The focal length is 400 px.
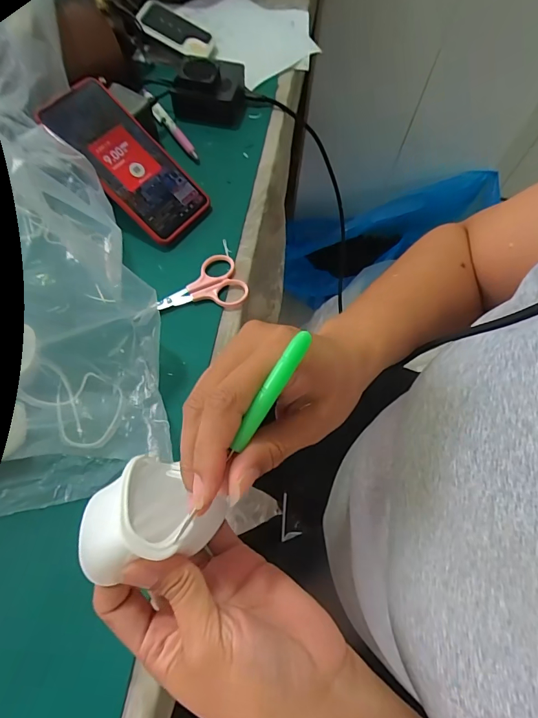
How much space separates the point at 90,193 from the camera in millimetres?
384

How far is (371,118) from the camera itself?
3.148 feet

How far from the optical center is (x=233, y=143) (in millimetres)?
488

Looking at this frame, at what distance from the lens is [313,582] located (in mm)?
523

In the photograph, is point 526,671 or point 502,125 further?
point 502,125

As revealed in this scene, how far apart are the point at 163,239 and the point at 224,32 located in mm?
406

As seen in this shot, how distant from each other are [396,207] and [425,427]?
978 mm

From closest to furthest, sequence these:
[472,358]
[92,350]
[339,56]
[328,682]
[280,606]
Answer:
[328,682], [280,606], [472,358], [92,350], [339,56]

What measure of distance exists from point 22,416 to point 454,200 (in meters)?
1.228

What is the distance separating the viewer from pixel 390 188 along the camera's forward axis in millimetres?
1283

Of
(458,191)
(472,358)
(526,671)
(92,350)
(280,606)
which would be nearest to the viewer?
(526,671)

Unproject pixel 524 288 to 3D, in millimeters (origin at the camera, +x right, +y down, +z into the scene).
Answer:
(147, -41, 231)

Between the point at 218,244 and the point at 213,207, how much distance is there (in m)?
0.055

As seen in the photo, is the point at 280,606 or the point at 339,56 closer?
the point at 280,606

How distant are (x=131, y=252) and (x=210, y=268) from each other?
0.267 feet

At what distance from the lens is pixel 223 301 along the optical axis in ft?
1.324

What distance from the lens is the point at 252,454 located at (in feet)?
0.596

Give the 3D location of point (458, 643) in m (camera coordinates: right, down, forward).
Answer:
(0.083, 0.125, 0.176)

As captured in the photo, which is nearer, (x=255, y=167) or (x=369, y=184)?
(x=255, y=167)

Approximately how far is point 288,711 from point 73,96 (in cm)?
50.0

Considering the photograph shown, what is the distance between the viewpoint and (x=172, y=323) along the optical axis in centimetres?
38.8

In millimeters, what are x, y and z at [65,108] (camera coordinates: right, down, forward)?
(-197, -242, 389)

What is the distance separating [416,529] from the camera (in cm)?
21.6
